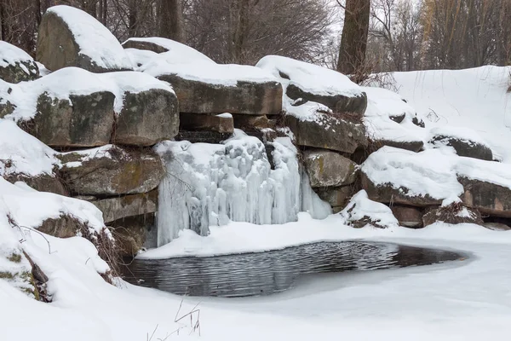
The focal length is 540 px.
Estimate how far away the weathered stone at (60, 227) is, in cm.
361.7
